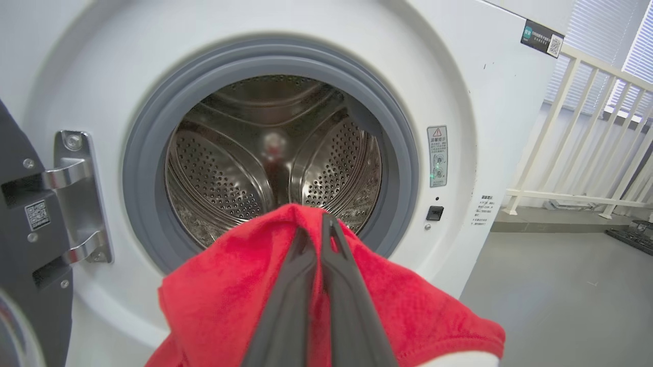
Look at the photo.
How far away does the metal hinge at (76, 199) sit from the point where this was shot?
Around 0.210 m.
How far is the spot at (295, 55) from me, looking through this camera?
Around 0.218 m.
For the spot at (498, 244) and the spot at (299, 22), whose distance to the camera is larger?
The spot at (498, 244).
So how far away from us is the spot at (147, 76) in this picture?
Around 0.198 m.
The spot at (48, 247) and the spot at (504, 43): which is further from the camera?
The spot at (504, 43).
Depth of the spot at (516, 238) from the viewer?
Around 1.194 m.
